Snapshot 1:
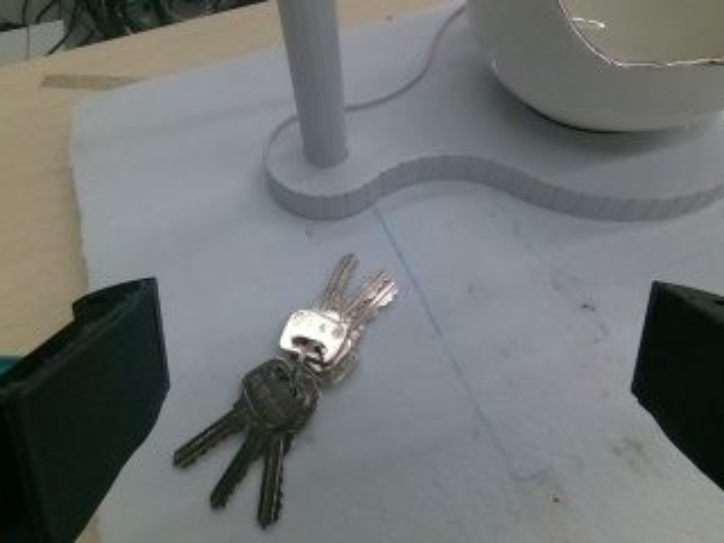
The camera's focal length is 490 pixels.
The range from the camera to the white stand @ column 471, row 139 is 23.0 cm.
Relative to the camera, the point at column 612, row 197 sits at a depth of 21.3 cm.
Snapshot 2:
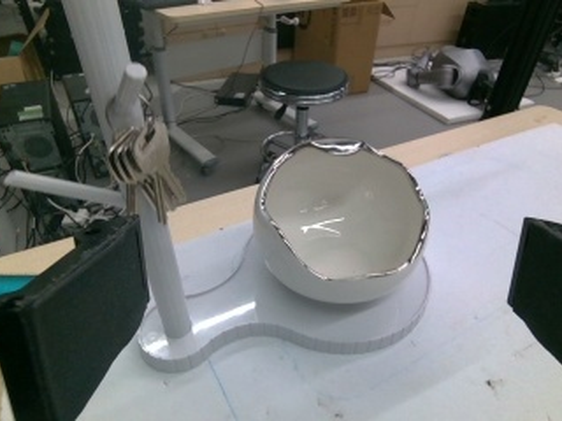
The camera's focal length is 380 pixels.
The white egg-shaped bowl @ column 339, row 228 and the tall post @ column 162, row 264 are 17.0 cm apart.
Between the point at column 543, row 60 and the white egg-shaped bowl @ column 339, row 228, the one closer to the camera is the white egg-shaped bowl @ column 339, row 228.
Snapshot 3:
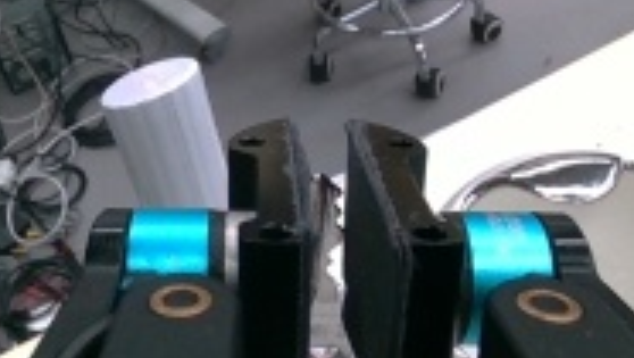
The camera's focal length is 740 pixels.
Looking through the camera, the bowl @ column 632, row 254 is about 34.4 cm away.
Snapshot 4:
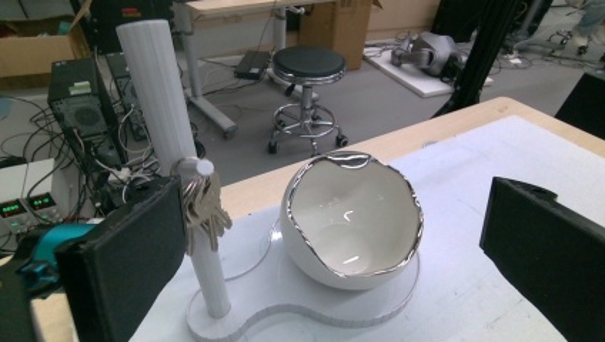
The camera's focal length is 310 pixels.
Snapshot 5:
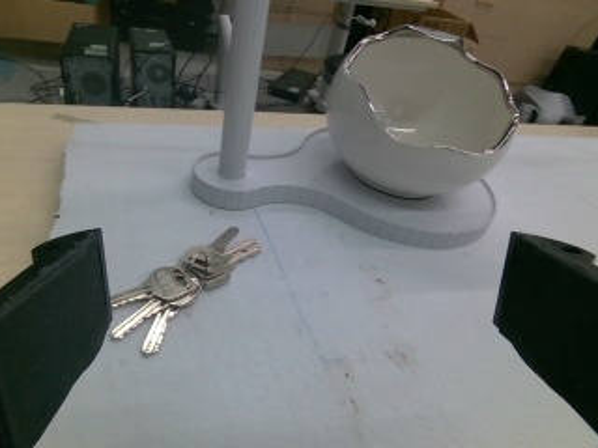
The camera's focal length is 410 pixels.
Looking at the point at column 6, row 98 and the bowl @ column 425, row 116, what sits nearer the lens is the bowl @ column 425, row 116.
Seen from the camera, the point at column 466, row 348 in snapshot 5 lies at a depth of 23.5 cm.
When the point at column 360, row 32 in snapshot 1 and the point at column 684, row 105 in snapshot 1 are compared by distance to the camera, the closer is the point at column 684, row 105 in snapshot 1.
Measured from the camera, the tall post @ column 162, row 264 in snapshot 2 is 23.5 cm away.
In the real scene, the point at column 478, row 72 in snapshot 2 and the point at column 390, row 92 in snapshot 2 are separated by 51.1 cm, point to point.
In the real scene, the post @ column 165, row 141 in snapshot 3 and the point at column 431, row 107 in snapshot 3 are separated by 136.1 cm, point to point.
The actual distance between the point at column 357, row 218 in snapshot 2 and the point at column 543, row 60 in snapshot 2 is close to 348.0 cm.
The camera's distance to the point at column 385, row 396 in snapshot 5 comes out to 19.8 cm.
